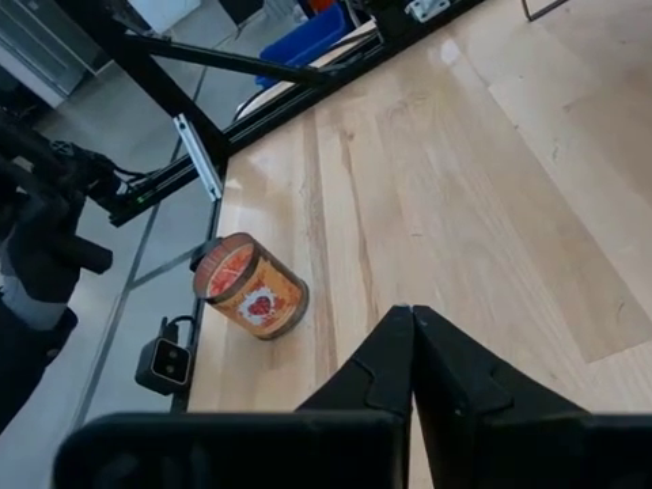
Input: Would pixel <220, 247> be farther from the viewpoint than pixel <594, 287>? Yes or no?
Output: Yes.
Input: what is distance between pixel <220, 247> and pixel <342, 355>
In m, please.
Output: About 0.165 metres.
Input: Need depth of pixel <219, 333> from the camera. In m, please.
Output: About 0.519 metres.
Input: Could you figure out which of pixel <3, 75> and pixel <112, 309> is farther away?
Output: Pixel <3, 75>.
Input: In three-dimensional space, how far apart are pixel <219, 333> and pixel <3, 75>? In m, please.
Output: About 6.257 metres.
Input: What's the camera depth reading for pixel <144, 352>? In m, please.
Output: About 0.483 metres.
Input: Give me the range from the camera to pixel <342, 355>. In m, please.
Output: About 0.397 metres.
